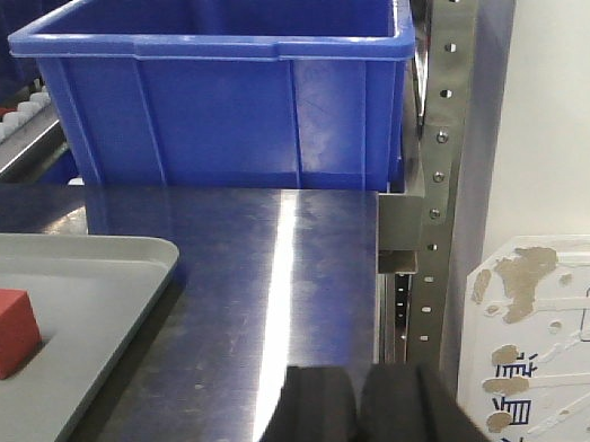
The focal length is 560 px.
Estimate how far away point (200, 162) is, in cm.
54.3
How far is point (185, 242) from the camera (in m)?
0.445
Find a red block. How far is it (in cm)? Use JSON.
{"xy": [17, 332], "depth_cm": 30.6}
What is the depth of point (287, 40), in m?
0.477
